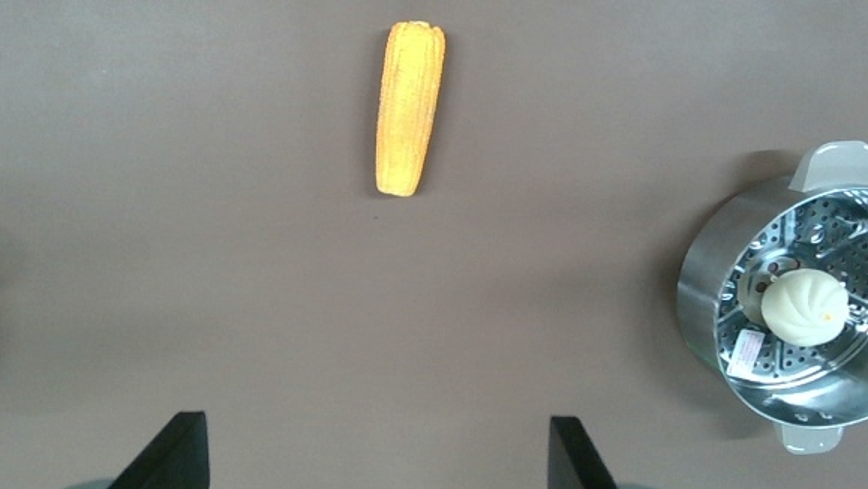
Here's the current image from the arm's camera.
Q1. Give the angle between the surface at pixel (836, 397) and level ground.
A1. 83 deg

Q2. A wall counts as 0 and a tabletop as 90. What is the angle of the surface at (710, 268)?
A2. 1 deg

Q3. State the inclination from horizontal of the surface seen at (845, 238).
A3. 26 deg

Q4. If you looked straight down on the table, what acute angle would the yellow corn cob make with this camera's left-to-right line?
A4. 81 deg

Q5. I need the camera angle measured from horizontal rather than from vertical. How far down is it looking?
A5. 74 deg

